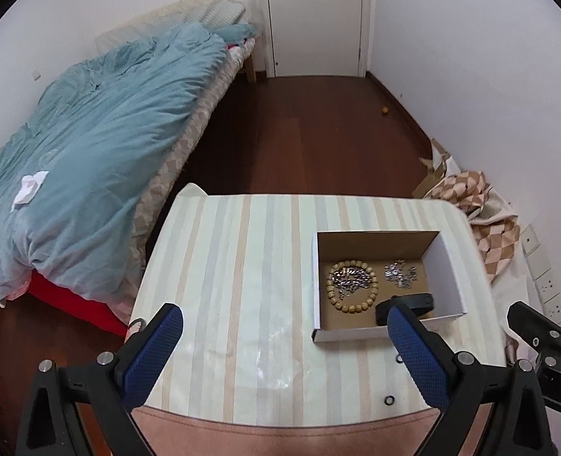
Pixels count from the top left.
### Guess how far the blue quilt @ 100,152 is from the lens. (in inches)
13.9 inches, roughly.

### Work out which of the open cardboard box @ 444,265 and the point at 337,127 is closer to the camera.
The open cardboard box @ 444,265 is nearer the lens.

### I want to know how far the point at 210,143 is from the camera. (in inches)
It's about 53.5 inches away.

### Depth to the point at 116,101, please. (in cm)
Its depth is about 54.5 centimeters.

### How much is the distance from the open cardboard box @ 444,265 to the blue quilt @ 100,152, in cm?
They're about 58.1 centimeters apart.

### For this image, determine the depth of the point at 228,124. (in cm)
149.0 centimeters from the camera.

